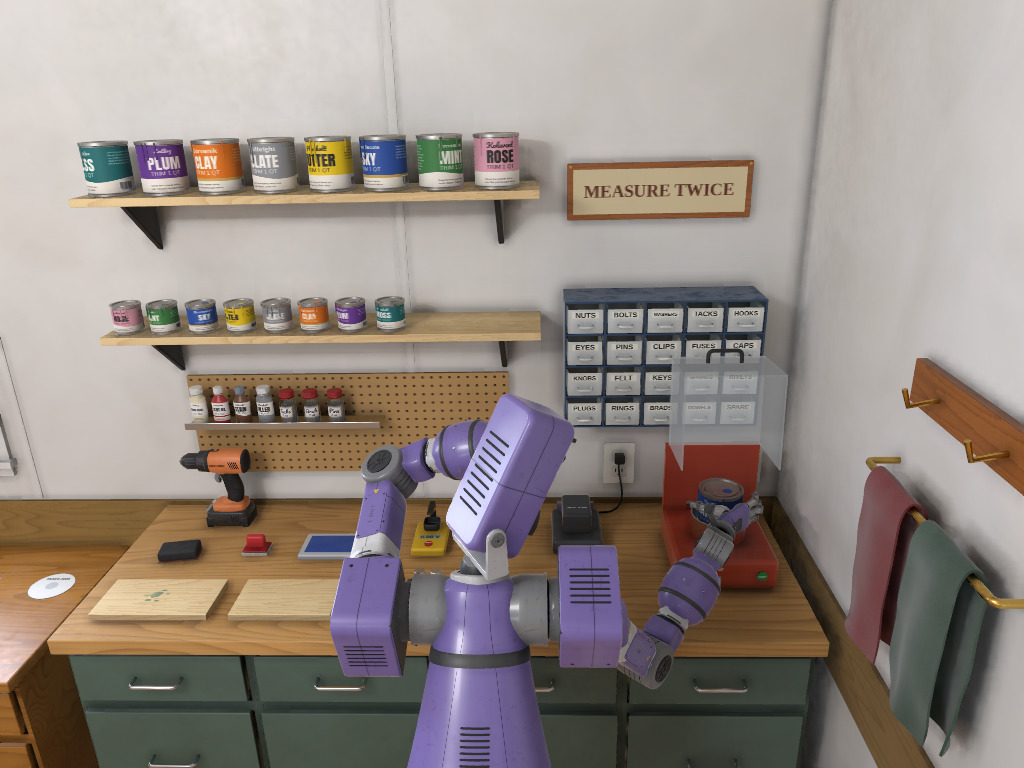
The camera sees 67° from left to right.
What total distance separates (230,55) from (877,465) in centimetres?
174.1

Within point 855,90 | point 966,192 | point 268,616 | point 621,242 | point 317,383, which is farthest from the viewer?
point 317,383

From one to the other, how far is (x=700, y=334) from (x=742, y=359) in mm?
136

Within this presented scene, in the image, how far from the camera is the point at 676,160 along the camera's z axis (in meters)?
1.93

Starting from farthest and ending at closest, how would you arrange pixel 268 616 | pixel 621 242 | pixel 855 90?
pixel 621 242, pixel 268 616, pixel 855 90

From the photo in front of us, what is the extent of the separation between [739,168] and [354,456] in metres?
1.30

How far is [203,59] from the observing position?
6.155 ft

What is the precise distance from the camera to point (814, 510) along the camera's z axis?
193.8 centimetres

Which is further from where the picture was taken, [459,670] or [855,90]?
[855,90]

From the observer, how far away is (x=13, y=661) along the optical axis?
188.9cm

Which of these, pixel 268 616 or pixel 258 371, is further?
pixel 258 371

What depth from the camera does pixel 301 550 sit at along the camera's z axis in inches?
80.14

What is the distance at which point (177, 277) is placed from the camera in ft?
6.80

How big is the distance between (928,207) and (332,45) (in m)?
1.36

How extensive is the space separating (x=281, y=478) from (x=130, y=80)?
112.1 cm

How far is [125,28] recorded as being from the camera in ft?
6.09

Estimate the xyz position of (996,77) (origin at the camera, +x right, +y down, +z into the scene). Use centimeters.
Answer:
(71.9, -45.5, 115.0)

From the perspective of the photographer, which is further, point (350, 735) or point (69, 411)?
point (69, 411)

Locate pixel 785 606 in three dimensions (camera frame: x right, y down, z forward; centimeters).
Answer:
(63.5, 51.7, 179.8)

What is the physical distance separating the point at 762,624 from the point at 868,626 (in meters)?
0.34

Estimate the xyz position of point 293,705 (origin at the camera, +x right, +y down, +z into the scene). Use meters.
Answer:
(-0.519, 0.764, 1.839)

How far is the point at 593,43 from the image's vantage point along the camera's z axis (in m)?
1.84

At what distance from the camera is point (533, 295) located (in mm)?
2059
